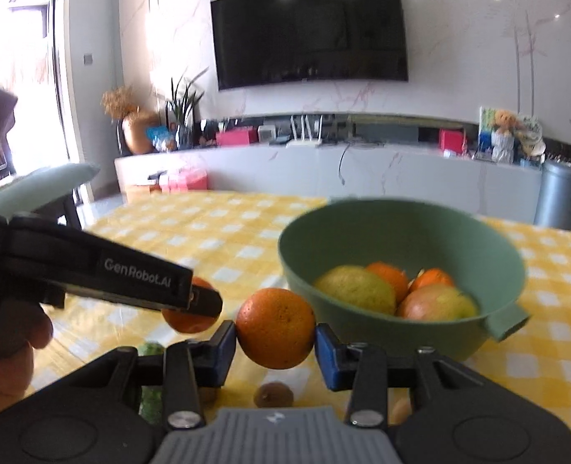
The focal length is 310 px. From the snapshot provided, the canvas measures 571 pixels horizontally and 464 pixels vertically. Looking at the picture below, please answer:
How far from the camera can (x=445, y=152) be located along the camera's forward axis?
59.87 inches

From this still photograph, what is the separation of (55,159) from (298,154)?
7.202 ft

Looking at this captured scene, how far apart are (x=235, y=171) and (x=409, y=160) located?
3.499 feet

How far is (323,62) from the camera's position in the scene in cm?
164.1

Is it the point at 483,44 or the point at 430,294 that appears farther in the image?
the point at 483,44

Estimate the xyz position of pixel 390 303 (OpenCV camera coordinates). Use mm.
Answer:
(76, 50, 212)

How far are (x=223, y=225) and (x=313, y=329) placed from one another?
0.370 metres

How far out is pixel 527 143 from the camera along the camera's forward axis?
1345 millimetres

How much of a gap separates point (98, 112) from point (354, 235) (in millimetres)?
2797

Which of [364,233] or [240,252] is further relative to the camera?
[240,252]

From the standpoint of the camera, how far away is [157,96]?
7.283ft

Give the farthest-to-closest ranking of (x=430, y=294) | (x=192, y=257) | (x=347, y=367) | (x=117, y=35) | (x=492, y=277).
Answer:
(x=117, y=35) → (x=192, y=257) → (x=492, y=277) → (x=430, y=294) → (x=347, y=367)

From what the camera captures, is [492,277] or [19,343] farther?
[492,277]

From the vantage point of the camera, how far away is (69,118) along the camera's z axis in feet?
6.693

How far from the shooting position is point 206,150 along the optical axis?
1.981 m

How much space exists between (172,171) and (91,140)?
0.992 meters

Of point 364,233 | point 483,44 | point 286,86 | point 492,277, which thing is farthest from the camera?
point 286,86

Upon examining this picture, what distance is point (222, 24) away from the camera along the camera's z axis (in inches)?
67.73

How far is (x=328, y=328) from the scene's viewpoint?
123mm

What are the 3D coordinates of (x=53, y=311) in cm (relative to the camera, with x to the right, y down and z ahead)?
(-28.0, 9.0, 28.9)

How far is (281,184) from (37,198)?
1.398 m

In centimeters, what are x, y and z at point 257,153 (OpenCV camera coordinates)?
(-17.1, -47.8, 185.5)

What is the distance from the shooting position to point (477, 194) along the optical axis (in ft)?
4.723
